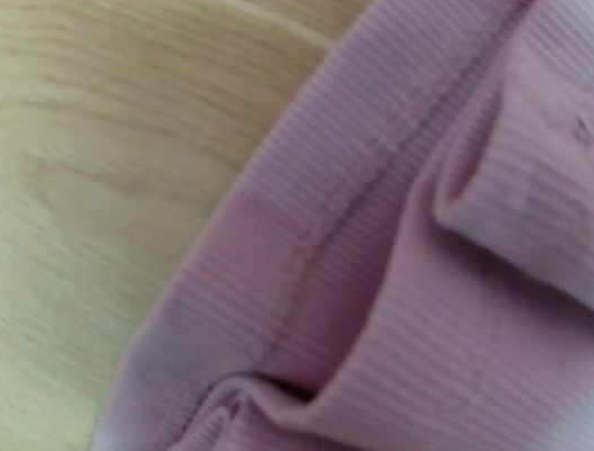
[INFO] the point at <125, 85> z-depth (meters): 0.071
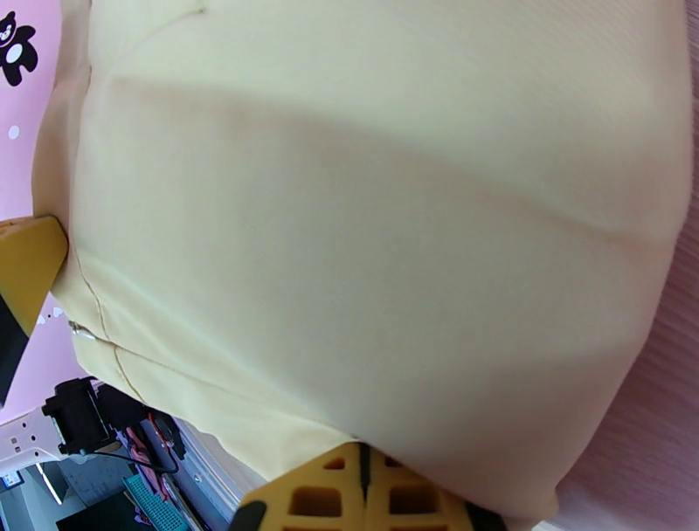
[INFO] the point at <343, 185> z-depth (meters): 0.070
